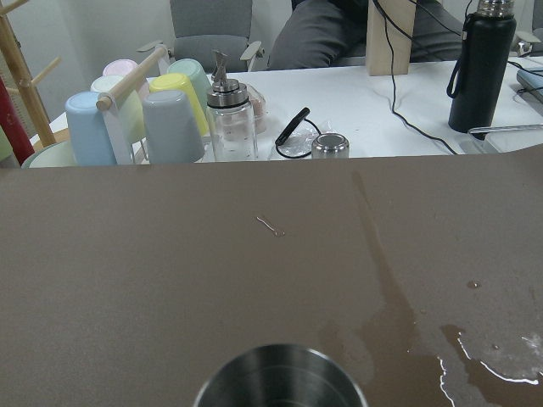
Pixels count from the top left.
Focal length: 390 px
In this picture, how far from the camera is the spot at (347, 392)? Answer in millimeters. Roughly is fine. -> about 225 mm
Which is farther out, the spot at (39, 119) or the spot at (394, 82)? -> the spot at (394, 82)
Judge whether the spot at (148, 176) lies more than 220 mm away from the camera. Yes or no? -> yes
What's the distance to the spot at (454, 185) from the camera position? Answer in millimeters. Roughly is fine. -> about 385 mm
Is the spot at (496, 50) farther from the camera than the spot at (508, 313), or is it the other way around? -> the spot at (496, 50)
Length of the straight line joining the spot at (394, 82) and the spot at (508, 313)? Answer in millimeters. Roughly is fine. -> about 766 mm
